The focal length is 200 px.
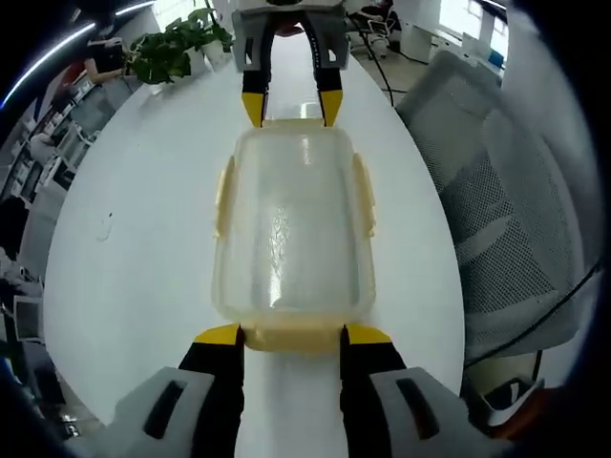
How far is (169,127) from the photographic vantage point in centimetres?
36.7

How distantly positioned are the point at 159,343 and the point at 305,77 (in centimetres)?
58.2

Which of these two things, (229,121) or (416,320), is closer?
(416,320)

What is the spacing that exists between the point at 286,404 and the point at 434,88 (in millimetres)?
496

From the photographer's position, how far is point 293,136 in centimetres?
17.1

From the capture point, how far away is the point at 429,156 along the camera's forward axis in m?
0.277

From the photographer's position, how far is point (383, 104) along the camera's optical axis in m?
0.318

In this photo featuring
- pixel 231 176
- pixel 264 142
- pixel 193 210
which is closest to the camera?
pixel 231 176

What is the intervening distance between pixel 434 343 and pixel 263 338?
0.619 feet

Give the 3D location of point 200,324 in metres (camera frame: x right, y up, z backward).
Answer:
(-0.116, -0.108, -0.194)

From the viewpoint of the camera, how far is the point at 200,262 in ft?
0.736

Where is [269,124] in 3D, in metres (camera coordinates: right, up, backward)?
(-0.030, 0.100, -0.171)

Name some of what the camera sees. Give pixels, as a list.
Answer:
- container (291, 229)

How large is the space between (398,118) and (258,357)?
1.377ft

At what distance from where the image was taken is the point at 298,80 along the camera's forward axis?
377 mm

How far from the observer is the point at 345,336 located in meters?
0.094

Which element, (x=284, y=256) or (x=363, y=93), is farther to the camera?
(x=363, y=93)

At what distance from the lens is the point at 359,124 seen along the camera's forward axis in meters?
0.294
